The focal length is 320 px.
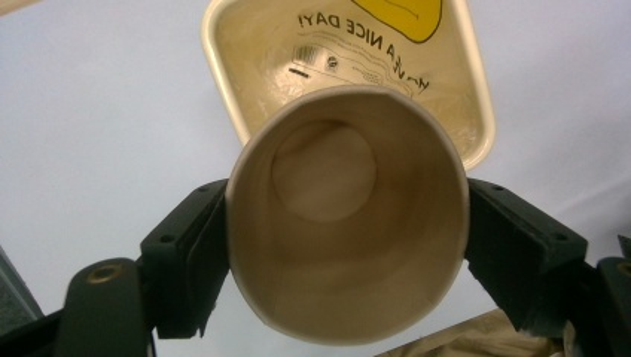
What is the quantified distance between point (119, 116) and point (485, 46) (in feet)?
1.262

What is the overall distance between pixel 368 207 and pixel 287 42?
0.218 m

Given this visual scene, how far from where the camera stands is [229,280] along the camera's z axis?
1.222 feet

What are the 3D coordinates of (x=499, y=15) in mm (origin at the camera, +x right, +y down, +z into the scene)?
(189, -168, 330)

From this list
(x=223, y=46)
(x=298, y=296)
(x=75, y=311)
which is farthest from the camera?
(x=223, y=46)

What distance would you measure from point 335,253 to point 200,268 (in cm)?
7.0

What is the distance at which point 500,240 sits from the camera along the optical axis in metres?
0.077

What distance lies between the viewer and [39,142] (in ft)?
1.067

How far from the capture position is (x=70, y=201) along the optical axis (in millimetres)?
340

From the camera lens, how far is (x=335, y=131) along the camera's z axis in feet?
0.509

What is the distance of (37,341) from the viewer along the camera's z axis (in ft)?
0.186

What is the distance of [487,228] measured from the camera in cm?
8.3

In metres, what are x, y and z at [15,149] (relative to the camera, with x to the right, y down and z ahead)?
(-0.304, -0.030, 0.325)

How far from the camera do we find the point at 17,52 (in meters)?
0.306

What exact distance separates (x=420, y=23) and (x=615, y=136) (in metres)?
0.311

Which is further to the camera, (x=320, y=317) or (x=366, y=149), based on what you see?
(x=366, y=149)

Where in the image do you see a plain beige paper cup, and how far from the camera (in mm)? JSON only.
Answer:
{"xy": [346, 216], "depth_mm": 167}
